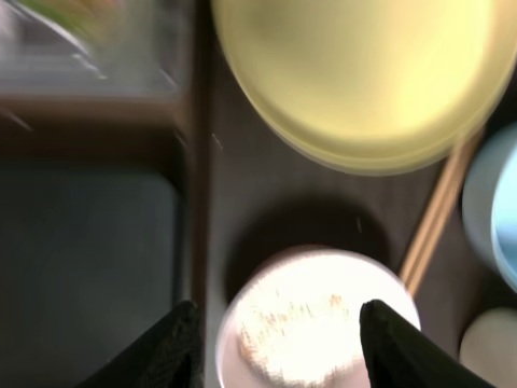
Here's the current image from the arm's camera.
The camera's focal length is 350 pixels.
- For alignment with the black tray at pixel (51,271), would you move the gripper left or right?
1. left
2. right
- 1
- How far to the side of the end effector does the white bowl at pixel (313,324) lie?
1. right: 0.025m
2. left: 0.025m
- 1
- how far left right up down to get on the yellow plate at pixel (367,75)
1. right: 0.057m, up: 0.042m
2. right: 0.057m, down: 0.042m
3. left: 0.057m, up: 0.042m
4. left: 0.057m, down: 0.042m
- 1
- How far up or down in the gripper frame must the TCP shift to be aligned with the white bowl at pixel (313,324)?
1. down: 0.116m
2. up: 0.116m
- 1
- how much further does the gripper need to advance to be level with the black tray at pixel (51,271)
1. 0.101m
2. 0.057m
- 1
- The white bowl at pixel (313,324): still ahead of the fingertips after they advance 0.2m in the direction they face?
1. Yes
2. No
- 2
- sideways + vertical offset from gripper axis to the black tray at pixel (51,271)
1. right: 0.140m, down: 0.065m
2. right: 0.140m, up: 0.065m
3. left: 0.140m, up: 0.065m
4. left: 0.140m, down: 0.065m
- 4
